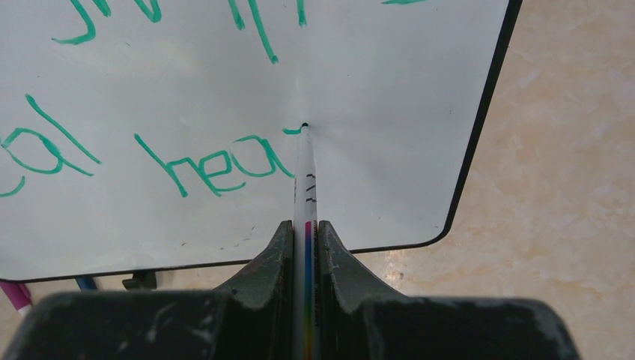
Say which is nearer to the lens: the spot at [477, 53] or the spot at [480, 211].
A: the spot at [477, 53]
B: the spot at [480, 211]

A

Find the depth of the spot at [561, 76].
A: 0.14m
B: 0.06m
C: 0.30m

C

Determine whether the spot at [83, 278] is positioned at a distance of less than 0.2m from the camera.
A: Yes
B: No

B

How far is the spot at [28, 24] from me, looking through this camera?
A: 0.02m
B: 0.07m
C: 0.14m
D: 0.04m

C

